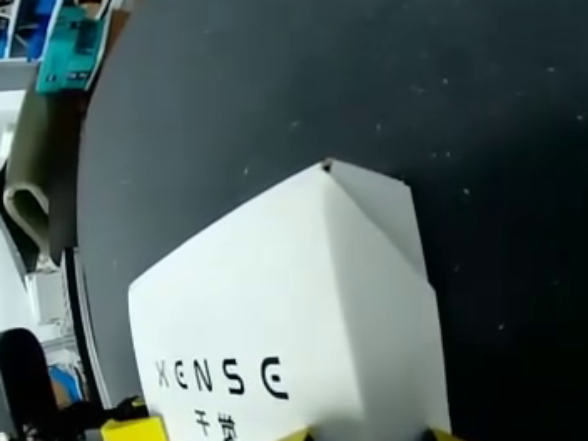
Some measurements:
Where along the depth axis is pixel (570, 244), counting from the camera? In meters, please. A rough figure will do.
0.08 meters or so.
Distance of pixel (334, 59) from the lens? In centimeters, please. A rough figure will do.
About 15 centimeters from the camera.
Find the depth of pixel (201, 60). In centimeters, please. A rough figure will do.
Depth: 25 centimeters.
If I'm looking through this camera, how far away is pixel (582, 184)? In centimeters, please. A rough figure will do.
That's 8 centimeters.
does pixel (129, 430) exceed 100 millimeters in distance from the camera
yes
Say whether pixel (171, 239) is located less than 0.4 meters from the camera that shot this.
yes
